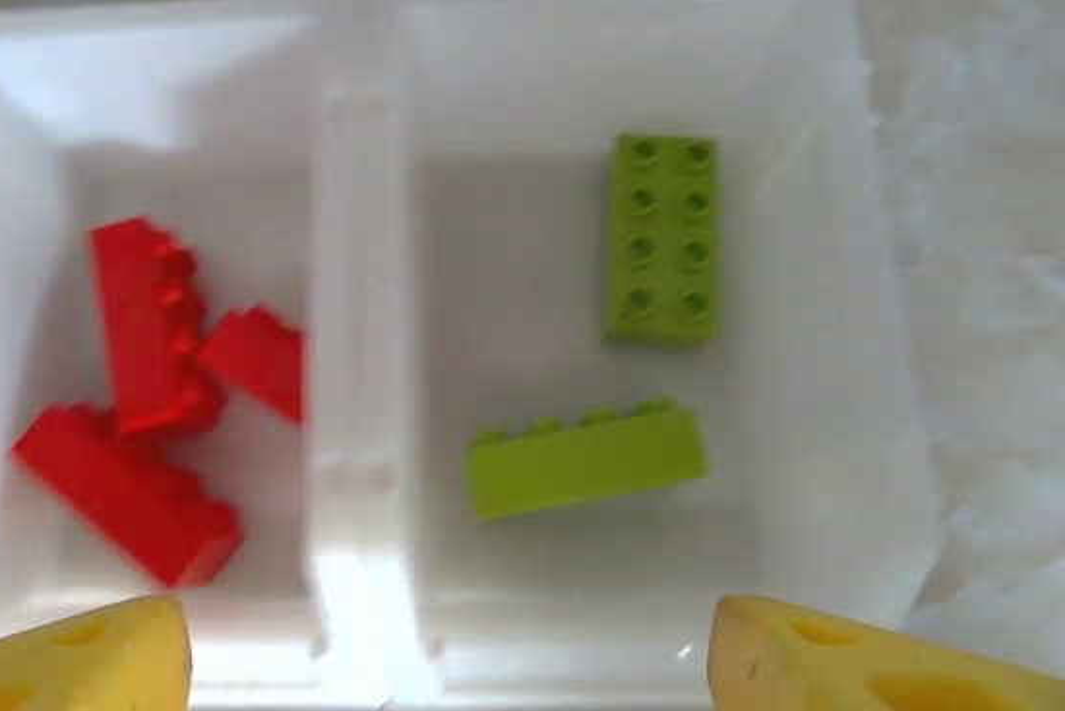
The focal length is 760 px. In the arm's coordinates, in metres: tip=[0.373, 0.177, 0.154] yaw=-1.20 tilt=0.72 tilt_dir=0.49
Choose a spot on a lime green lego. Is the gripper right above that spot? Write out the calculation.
Lime green lego: at (663, 214)
Where the gripper would land: (495, 586)
Gap right in the image ≈ 0.053 m
Gap up in the image ≈ 0.109 m
Image right, in the arm's axes = (cos(yaw), sin(yaw)) = (cos(-1.20), sin(-1.20)) = (0.362, -0.932)
Image up, in the arm's axes = (-sin(yaw), cos(yaw)) = (0.932, 0.362)
Move = gap right × image right + gap up × image up = 0.053 × (0.362, -0.932) + 0.109 × (0.932, 0.362) = (0.121, -0.010) m
Goal = tip + move = (0.373, 0.177) + (0.121, -0.010) = (0.494, 0.167) m
Distance to move = √(0.121² + (-0.010)²) = 0.121 m
Lined up (within 0.02 m)? 0.121 ≥ 0.02, so no
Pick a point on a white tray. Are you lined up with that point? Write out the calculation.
White tray: at (374, 159)
Where the gripper would land: (495, 586)
Gap right in the image ≈ -0.024 m
Gap up in the image ≈ 0.101 m
Image right, in the arm's axes = (cos(yaw), sin(yaw)) = (cos(-1.20), sin(-1.20)) = (0.362, -0.932)
Image up, in the arm's axes = (-sin(yaw), cos(yaw)) = (0.932, 0.362)
Move = gap right × image right + gap up × image up = -0.024 × (0.362, -0.932) + 0.101 × (0.932, 0.362) = (0.085, 0.059) m
Goal = tip + move = (0.373, 0.177) + (0.085, 0.059) = (0.458, 0.236) m
Distance to move = √(0.085² + 0.059²) = 0.103 m
Lined up (within 0.02 m)? 0.103 ≥ 0.02, so no
